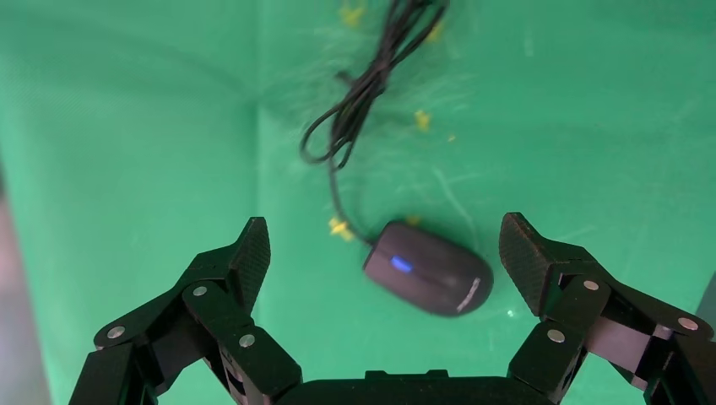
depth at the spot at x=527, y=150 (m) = 0.281
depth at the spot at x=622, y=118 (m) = 0.287
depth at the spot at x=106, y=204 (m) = 0.242
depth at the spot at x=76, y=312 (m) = 0.263
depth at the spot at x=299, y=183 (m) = 0.260
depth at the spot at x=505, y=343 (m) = 0.337
